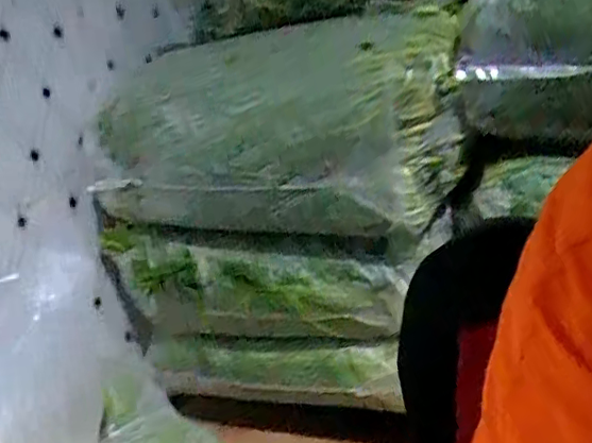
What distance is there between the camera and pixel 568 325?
0.191 meters

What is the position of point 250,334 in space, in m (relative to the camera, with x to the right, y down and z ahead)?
(-0.075, 0.185, 1.007)

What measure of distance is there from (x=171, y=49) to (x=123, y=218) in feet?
0.953

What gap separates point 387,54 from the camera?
69.9cm

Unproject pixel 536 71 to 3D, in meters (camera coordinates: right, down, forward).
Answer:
(0.252, -0.157, 0.647)

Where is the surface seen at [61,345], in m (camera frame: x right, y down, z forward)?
(-0.455, 0.241, 1.185)

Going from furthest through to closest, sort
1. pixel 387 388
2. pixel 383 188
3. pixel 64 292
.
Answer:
pixel 64 292 → pixel 387 388 → pixel 383 188

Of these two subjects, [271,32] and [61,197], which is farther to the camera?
[61,197]

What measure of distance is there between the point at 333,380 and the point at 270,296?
17.8cm

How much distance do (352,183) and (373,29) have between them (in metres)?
0.176

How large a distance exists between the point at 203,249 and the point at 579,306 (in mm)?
788

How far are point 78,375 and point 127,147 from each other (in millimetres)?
552

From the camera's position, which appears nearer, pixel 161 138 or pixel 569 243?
pixel 569 243

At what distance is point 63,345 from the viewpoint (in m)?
1.189

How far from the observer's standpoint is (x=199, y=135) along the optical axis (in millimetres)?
849

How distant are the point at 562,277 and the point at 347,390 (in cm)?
81.2

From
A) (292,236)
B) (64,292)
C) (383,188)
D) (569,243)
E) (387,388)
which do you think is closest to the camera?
(569,243)

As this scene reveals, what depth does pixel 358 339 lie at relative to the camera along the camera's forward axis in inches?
36.09

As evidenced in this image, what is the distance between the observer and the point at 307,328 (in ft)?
3.074

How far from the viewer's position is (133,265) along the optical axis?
1004mm

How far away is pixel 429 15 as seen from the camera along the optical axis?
70.4cm

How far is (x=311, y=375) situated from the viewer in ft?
3.227

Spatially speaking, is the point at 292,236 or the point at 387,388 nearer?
the point at 292,236
